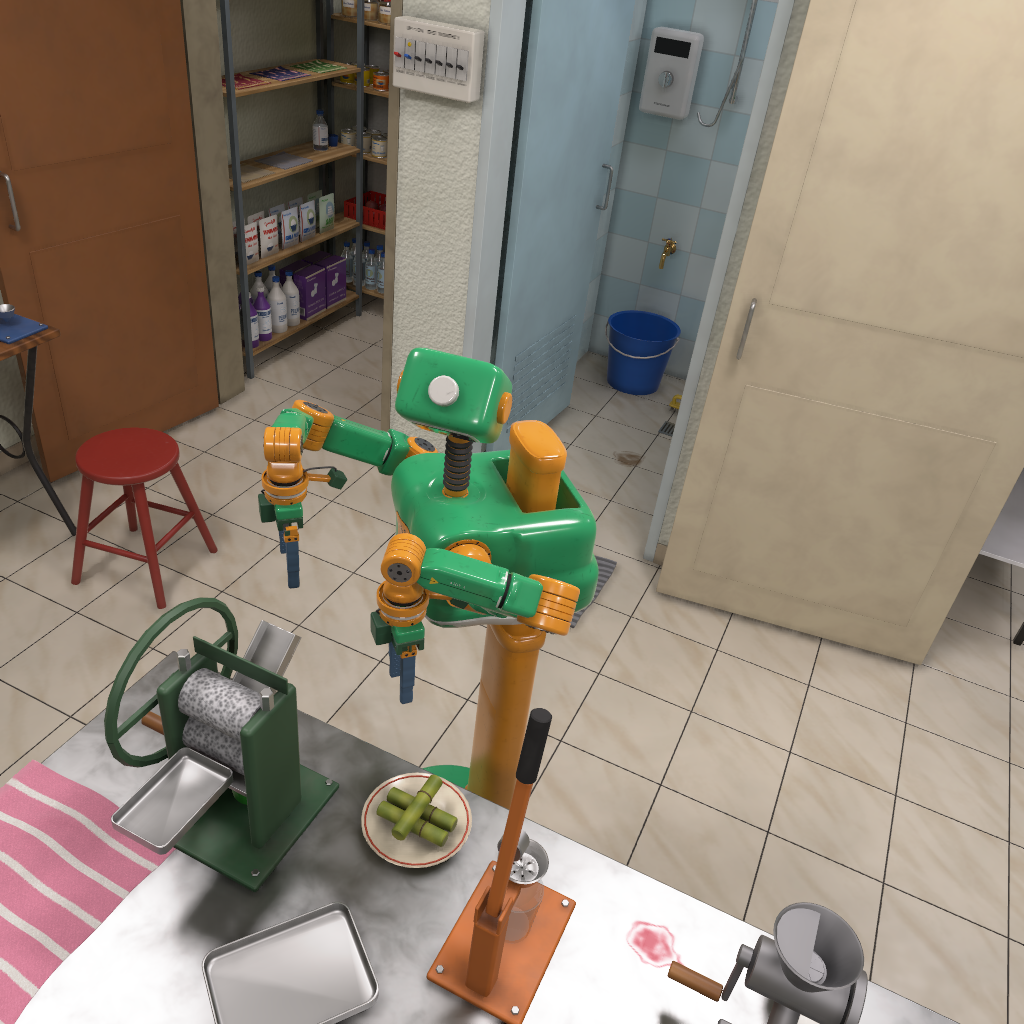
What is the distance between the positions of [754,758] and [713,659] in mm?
397

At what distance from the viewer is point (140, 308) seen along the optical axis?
129.42 inches

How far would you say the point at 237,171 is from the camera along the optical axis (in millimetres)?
3544

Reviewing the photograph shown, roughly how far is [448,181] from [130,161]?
3.597 feet

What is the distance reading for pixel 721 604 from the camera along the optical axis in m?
3.071

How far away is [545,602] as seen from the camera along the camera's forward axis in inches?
45.89

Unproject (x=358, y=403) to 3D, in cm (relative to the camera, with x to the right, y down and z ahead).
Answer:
(-68.4, -48.4, 399.7)

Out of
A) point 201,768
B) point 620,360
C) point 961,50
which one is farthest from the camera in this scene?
point 620,360

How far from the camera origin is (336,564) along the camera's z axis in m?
3.083

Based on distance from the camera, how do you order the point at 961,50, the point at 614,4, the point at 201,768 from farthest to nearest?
the point at 614,4 → the point at 961,50 → the point at 201,768

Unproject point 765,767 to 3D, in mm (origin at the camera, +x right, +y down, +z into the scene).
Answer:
(723, 729, 2558)

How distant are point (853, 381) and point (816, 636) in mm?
948

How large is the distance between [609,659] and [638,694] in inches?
6.33

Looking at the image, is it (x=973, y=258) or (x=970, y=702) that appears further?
(x=970, y=702)

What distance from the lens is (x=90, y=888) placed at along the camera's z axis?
125.3cm

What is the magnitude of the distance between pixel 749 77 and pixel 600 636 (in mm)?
2466

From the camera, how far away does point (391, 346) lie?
10.863ft

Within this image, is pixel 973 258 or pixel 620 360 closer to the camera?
pixel 973 258

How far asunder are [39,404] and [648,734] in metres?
2.325

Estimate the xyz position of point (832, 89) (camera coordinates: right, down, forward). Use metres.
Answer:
(0.771, -1.017, 2.158)

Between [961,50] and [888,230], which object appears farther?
[888,230]

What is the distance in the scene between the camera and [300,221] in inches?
161.10

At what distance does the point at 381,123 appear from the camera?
456.8cm
